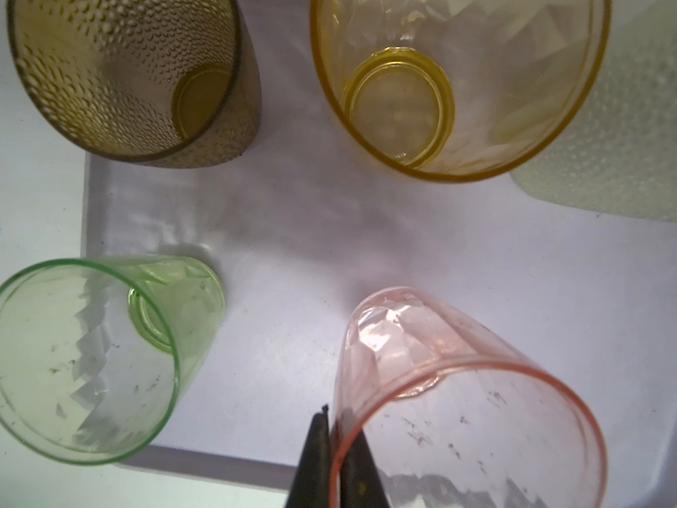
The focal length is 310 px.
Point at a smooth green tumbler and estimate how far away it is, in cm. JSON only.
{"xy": [98, 389], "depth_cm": 14.6}
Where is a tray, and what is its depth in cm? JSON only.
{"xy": [615, 297], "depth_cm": 18.5}
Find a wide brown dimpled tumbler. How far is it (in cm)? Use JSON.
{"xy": [137, 63], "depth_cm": 14.2}
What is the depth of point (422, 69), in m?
0.17
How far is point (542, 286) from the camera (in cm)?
18.4
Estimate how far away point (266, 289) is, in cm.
18.5
